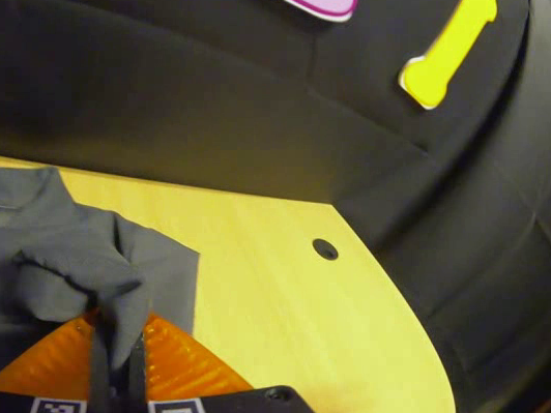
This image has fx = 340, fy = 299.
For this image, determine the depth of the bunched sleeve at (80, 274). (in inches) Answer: 4.7 inches from the camera.
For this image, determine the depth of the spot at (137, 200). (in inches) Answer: 15.6 inches from the camera.
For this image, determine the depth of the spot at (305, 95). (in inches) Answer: 15.3 inches from the camera.
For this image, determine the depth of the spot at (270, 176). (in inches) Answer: 20.2 inches from the camera.
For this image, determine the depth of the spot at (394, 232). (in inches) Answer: 28.5 inches from the camera.
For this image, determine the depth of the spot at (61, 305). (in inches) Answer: 4.3 inches from the camera.
